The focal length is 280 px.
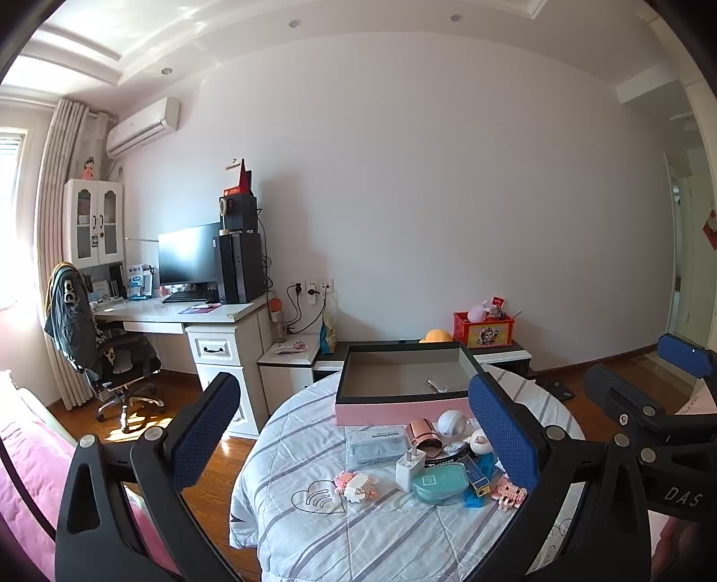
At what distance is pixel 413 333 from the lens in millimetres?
1686

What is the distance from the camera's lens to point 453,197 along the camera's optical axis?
4.992 feet

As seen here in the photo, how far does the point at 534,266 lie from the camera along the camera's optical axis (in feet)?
5.060

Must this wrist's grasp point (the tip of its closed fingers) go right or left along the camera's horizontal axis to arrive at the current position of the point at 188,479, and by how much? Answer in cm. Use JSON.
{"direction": "left", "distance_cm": 5.0}

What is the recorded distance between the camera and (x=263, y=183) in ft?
5.230

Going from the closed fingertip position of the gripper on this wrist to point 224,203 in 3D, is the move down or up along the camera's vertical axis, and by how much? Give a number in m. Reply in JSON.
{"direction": "up", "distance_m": 0.523}

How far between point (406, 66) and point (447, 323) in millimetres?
1771

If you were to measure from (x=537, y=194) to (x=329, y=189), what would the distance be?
54.74 inches

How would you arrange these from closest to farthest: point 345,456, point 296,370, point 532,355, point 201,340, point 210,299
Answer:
point 345,456 → point 201,340 → point 296,370 → point 210,299 → point 532,355

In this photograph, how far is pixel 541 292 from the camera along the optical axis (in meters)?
1.566

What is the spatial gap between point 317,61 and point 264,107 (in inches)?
20.14

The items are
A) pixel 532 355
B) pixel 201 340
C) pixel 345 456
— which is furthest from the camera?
pixel 532 355

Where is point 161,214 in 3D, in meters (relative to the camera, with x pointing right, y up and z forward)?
(-1.457, 0.617, 1.689)

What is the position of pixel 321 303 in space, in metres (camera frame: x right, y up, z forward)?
(-0.182, -0.056, 1.672)

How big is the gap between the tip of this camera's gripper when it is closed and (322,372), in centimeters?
130.6

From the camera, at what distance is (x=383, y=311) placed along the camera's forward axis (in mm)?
1675

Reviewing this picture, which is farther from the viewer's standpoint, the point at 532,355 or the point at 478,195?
the point at 532,355

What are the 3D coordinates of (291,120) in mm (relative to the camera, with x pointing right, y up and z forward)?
(-392, 1130, 1507)

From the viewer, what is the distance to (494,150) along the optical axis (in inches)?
56.57

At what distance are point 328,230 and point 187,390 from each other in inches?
63.01

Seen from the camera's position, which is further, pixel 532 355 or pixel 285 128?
pixel 532 355

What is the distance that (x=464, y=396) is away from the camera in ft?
1.380

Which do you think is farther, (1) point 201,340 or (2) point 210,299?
(2) point 210,299

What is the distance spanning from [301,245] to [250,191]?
1.492ft

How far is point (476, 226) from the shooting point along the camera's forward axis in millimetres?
1539

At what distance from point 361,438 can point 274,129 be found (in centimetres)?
181.1

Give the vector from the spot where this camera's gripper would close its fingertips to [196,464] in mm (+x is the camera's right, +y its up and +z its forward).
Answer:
(-50, -20, -64)
